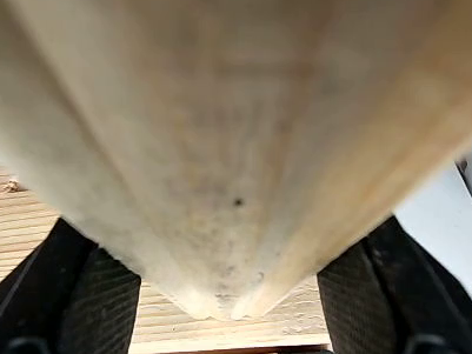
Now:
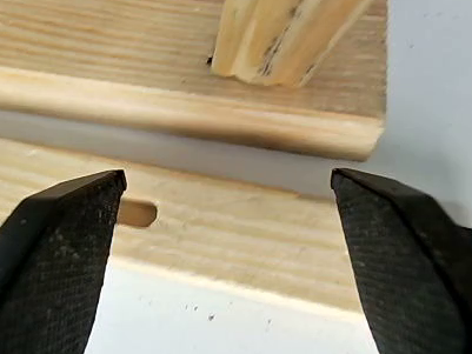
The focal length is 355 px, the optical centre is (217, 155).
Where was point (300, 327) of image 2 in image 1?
out of view
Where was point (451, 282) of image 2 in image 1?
on the gripper
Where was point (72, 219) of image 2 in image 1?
on the gripper
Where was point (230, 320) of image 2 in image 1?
out of view
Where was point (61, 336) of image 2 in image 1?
on the gripper
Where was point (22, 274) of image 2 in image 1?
on the gripper
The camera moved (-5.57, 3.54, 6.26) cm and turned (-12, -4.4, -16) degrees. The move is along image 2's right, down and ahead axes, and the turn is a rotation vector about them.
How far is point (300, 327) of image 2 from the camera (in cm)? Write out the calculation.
Same point in image 1: out of view, so can't triangulate
Depth by eye ≈ 12.0 cm
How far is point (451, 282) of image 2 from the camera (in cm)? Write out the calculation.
Same point in image 1: it moves with the camera, so can't triangulate
Depth by eye ≈ 5.4 cm
